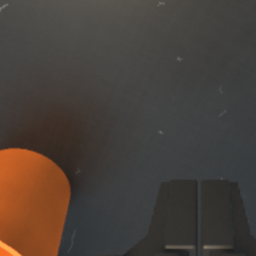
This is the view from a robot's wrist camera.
In camera coordinates, point (x=78, y=143) has a depth of 23.0 cm.
The camera is separated from point (x=88, y=102) by 21.4 cm.
In camera coordinates, point (x=170, y=85) has a depth of 19.9 cm.
From where the picture was taken, point (x=240, y=155) is about 21.4 cm away.
Point (x=174, y=108) has a depth from the camera of 20.6 cm.
When point (x=202, y=203) and point (x=66, y=226) are compared by distance to the camera, the closer is point (x=202, y=203).
